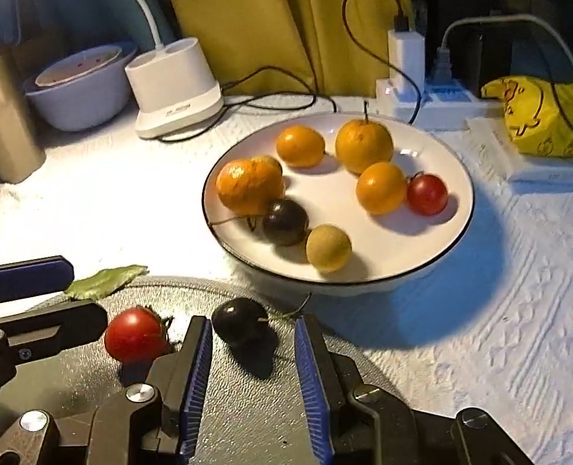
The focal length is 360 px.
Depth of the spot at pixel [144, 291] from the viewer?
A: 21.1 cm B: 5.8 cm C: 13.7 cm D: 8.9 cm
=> A
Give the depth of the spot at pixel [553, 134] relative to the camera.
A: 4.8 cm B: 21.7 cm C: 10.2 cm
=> B
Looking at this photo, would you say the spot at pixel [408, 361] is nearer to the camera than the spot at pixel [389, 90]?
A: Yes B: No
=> A
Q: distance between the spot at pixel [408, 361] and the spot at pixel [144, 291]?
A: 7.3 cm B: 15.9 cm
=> B
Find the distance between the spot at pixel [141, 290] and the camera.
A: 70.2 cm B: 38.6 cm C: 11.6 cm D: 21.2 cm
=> D
